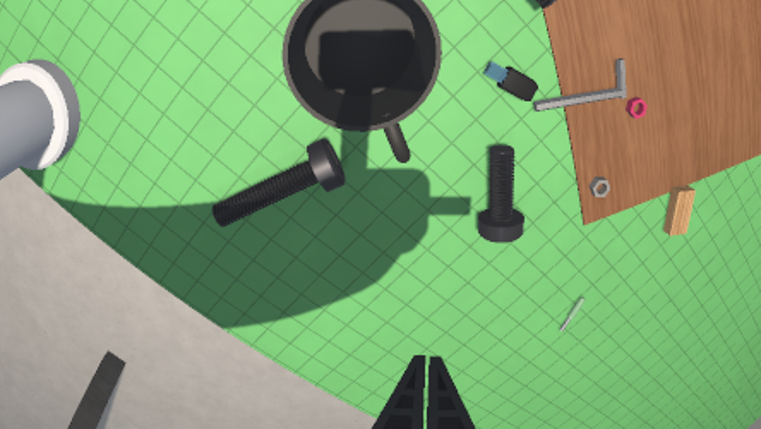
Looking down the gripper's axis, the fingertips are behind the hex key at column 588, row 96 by 28 cm.
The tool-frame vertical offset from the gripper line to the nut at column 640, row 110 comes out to 4 cm up.
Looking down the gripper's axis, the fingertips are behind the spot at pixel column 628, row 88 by 29 cm.
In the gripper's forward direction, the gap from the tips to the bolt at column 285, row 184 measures 22 cm.
